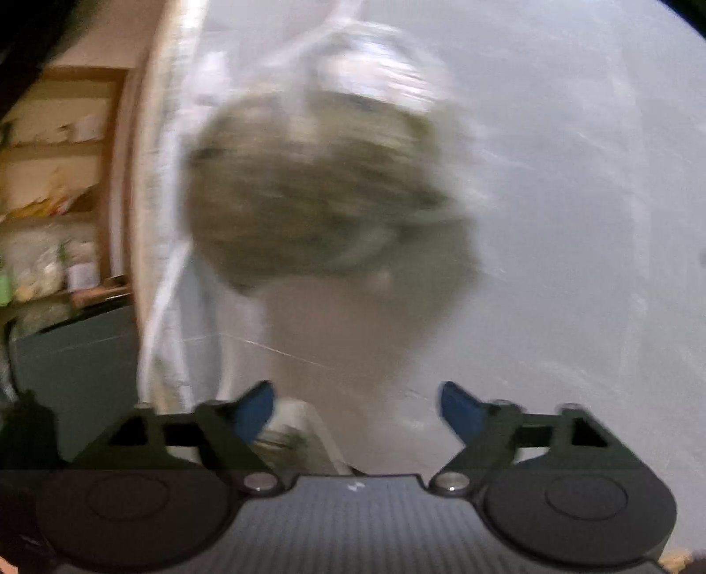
- Need to know if the spot at [436, 279] is further from the camera than the spot at [589, 165].
(1) Yes
(2) No
- 1
- closest to cam between the plastic bag at [318, 194] and the spot at [435, 281]?
(1) the spot at [435, 281]
(2) the plastic bag at [318, 194]
- 2
- Which one is more distant from the lens: the spot at [261, 228] or the spot at [102, 185]?
(1) the spot at [102, 185]
(2) the spot at [261, 228]
- 1
- What's the depth of the spot at [409, 158] in this frame?
(1) 7.7 in
(2) 11.6 in
(3) 17.2 in
(4) 25.7 in
- 1
